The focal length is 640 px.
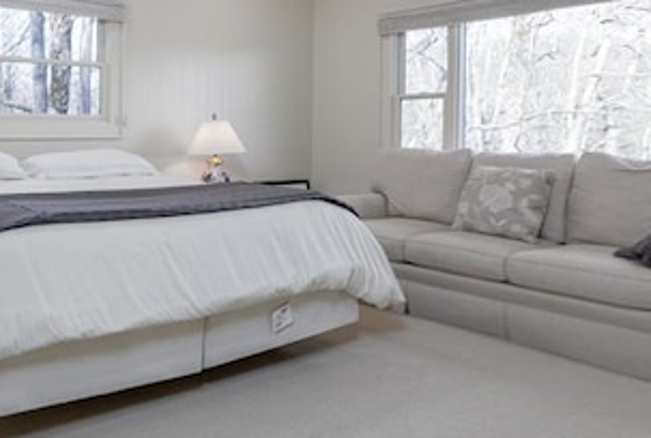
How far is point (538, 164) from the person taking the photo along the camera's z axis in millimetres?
4309

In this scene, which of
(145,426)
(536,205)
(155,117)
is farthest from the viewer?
(155,117)

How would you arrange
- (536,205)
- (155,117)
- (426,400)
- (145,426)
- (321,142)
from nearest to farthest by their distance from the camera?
(145,426)
(426,400)
(536,205)
(155,117)
(321,142)

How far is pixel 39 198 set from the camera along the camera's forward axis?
269 centimetres

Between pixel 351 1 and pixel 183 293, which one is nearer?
pixel 183 293

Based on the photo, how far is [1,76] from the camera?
3881 millimetres

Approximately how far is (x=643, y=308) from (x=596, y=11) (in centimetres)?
215

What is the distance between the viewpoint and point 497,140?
4987mm

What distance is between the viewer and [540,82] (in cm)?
473

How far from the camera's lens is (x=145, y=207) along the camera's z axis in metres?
2.65

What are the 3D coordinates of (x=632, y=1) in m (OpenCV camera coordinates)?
(1.87, -1.38, 4.26)

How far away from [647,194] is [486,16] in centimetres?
166

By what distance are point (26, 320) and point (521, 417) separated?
1.90 meters

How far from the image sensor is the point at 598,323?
133 inches

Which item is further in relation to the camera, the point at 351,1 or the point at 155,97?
the point at 351,1

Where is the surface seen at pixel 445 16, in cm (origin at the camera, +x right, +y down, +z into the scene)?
(89, -156, 494)

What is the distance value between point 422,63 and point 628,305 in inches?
105

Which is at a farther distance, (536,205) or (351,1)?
(351,1)

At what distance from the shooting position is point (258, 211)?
2.91 m

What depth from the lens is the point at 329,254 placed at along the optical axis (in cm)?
305

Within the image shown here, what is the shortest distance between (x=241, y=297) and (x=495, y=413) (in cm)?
108

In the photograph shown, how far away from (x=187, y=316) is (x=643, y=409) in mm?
1863

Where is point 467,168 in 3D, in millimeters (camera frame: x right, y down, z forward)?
(928, -368, 4591)
